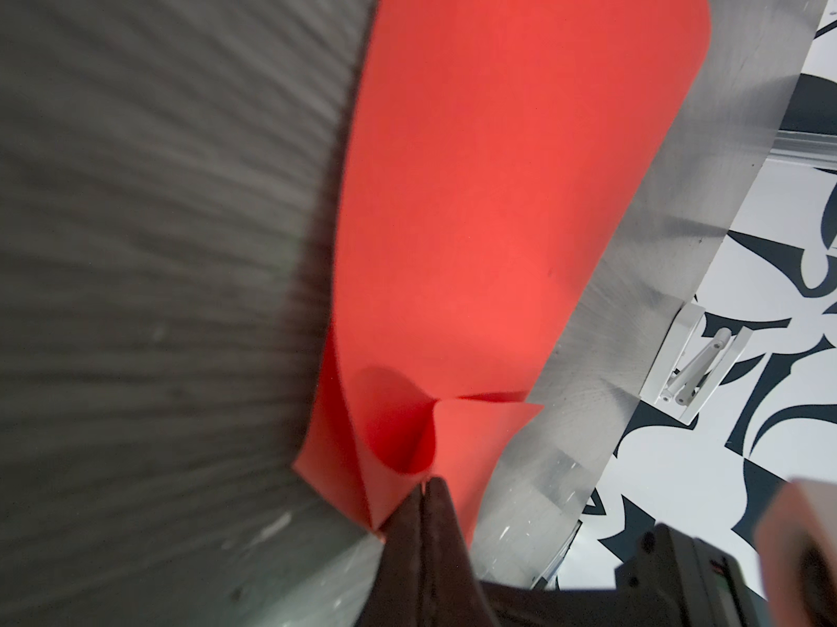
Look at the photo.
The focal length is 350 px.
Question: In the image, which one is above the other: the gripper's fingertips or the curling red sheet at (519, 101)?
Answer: the curling red sheet at (519, 101)

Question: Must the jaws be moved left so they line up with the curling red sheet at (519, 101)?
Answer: no

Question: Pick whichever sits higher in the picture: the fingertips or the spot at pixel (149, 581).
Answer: the fingertips

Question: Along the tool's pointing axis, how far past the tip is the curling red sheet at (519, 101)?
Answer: 1 centimeter

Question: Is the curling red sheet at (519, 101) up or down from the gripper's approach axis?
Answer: up

